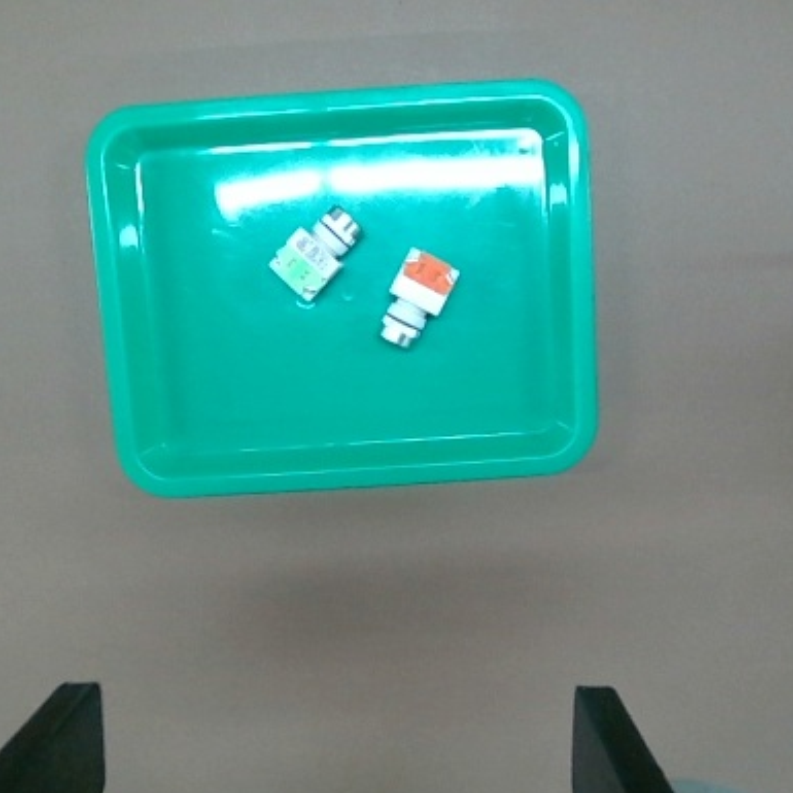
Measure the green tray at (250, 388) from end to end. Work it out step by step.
Actual size ≈ 32.9 cm
Endpoints: (102, 305), (591, 273)
Size in the image = sqrt((591 - 102)^2 + (305 - 273)^2) = 490 px
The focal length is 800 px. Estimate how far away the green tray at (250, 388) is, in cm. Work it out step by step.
Depth = focal length * actual size / size in the image = 800 * 32.9 / 490 = 53.7 cm
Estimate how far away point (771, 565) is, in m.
0.591
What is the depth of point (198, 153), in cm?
55.0
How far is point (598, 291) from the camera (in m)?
0.565
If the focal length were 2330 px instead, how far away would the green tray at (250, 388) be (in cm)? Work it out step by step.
Depth = focal length * actual size / size in the image = 2330 * 32.9 / 490 = 156.4 cm
